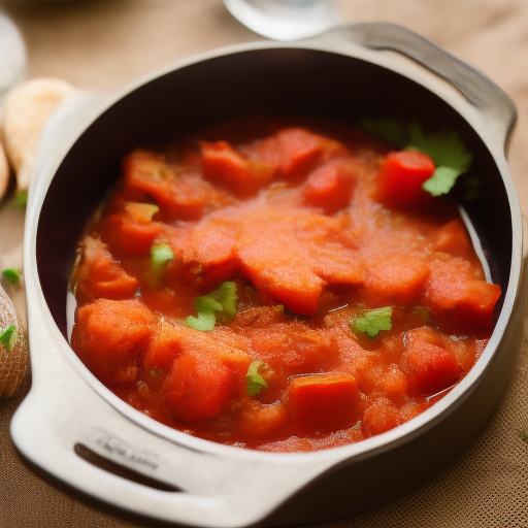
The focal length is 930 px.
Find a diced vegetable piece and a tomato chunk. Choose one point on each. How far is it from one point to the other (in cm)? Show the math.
Diced vegetable piece: at (112, 338), depth: about 35.2 cm
Tomato chunk: at (295, 151), depth: about 41.4 cm
Offset across the image: about 10.5 cm
Depth offset = 41.4 - 35.2 = 6.2 cm
Distance = sqrt(offset across the image^2 + depth offset^2) = sqrt(10.5^2 + 6.2^2) = 12.2 cm
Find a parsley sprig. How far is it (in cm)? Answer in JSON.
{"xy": [427, 144], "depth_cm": 41.7}
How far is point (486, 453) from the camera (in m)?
0.354
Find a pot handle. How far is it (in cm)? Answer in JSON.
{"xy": [440, 68], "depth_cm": 39.2}
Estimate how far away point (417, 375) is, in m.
0.354
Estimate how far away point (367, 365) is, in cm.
35.4
